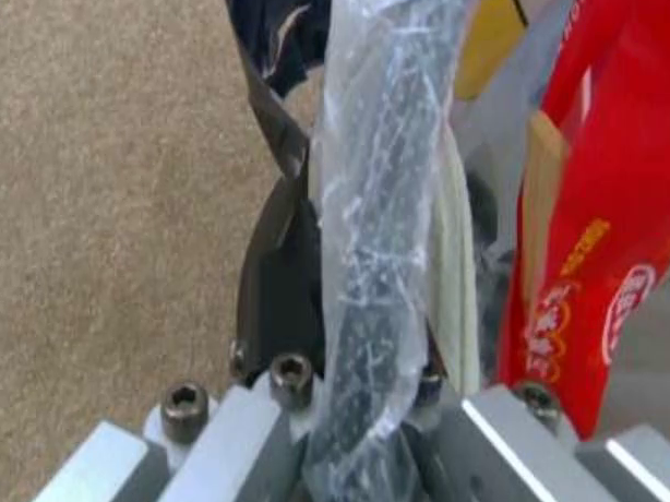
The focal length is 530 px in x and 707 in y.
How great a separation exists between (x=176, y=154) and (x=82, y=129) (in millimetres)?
69

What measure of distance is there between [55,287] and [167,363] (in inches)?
3.29

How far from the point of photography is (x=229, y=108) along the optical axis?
0.395m

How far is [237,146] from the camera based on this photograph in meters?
0.387

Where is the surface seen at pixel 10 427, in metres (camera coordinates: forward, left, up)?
(0.300, 0.196, -0.080)

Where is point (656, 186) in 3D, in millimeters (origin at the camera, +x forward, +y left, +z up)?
(141, -78, 12)

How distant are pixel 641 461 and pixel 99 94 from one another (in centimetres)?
37.9

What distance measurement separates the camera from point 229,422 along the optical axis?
0.084m

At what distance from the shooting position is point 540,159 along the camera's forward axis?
0.481ft

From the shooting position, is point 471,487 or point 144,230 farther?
point 144,230

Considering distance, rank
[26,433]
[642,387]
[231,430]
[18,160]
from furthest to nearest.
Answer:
[18,160]
[26,433]
[642,387]
[231,430]

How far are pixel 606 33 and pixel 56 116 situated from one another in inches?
13.85

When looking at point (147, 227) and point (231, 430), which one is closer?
point (231, 430)

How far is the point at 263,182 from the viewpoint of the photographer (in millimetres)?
382

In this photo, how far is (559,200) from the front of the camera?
14.3 cm

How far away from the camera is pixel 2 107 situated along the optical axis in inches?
13.94

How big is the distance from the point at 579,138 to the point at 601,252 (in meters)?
0.031

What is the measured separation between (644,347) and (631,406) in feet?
0.066

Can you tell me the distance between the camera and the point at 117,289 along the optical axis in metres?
0.337

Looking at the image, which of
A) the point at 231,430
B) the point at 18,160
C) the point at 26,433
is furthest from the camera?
the point at 18,160

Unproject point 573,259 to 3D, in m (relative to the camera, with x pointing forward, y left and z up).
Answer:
(0.153, -0.064, -0.002)

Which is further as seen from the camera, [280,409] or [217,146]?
[217,146]

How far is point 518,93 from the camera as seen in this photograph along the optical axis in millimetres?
154
